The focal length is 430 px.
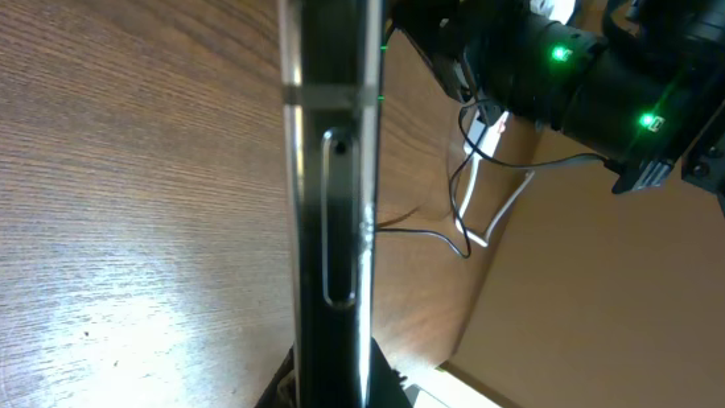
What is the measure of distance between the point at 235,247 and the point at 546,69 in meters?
0.222

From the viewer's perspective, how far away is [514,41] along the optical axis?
0.265 metres

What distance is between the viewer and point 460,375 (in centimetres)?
93.8

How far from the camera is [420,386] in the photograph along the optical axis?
31.33 inches

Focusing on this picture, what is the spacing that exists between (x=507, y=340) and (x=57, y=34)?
91.3cm

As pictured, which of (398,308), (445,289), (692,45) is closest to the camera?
(692,45)

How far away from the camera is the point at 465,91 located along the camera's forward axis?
0.301 meters

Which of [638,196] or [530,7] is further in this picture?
[638,196]

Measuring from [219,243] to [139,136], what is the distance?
0.090 metres

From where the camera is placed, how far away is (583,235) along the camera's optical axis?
0.843m

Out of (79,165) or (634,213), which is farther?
(634,213)

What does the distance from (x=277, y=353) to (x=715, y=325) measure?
0.749 m

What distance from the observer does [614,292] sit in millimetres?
804

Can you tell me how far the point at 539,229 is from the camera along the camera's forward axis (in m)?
0.886

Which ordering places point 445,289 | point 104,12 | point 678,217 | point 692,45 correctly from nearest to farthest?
point 104,12
point 692,45
point 445,289
point 678,217

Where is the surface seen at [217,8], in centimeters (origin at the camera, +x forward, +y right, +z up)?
(21.7, -7.5, 10.1)

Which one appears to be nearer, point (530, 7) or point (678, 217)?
point (530, 7)

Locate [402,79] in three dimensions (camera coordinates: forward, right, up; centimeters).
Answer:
(38.6, 3.5, 11.1)

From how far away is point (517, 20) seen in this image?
0.268 metres

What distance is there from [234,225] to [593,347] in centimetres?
78.7

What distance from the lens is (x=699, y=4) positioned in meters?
0.205

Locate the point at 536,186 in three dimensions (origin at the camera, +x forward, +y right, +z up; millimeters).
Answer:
(899, 358, 35)

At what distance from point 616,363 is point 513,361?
0.602 ft
